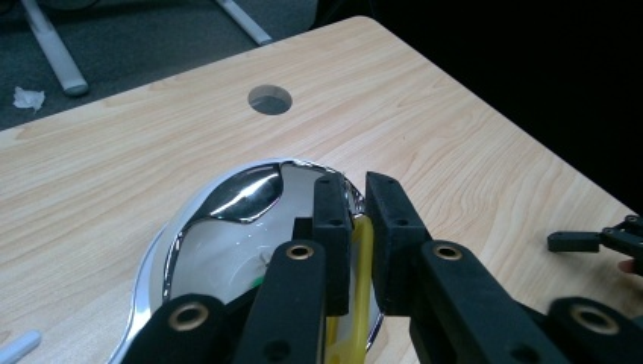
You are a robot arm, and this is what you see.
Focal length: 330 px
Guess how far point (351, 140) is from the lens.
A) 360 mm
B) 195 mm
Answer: A
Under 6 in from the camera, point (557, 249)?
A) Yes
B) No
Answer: B
